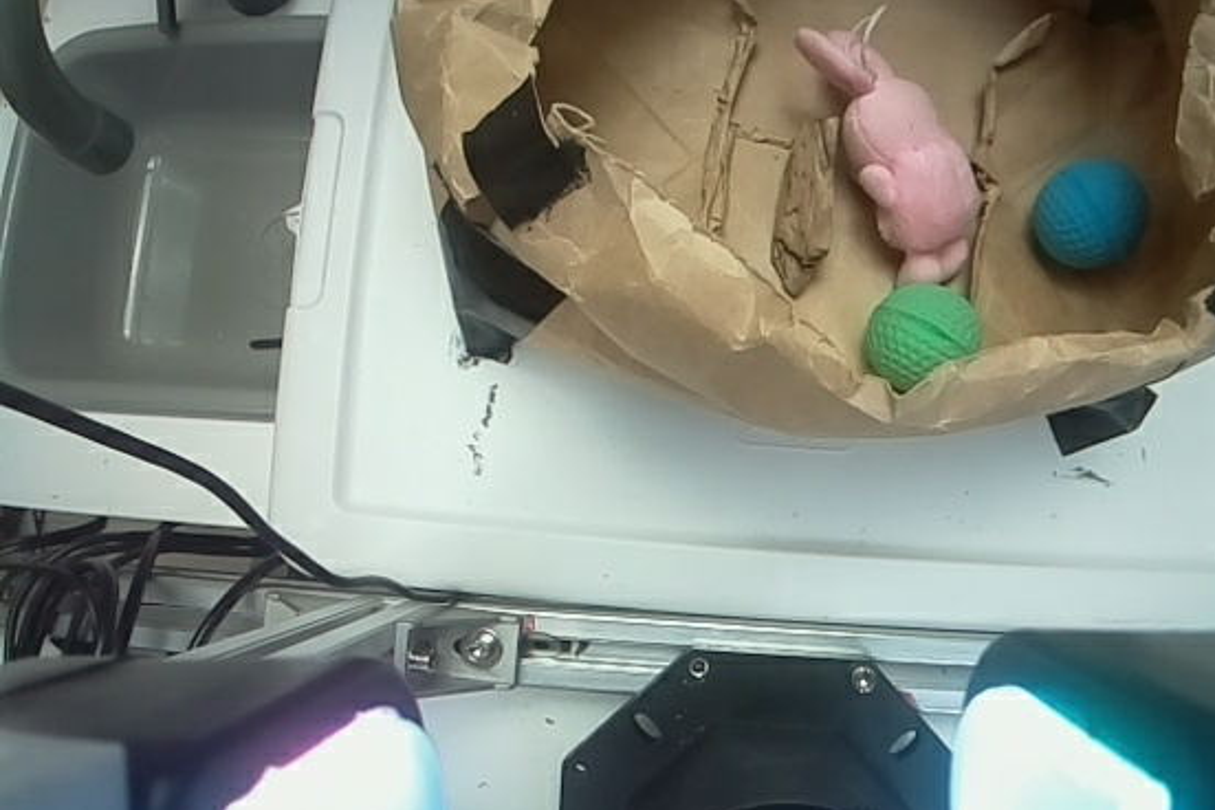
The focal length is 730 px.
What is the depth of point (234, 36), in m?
0.311
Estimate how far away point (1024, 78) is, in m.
0.278
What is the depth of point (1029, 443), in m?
0.277
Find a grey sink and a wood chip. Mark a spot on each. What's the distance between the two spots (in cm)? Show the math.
Grey sink: at (155, 219), depth: about 36.2 cm
Wood chip: at (804, 219), depth: about 26.8 cm
Gap across the image: about 32.1 cm
Depth gap = 36.2 - 26.8 = 9.4 cm
Total distance = sqrt(gap across the image^2 + depth gap^2) = sqrt(32.1^2 + 9.4^2) = 33.4 cm
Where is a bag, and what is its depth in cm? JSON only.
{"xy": [663, 258], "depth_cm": 16.4}
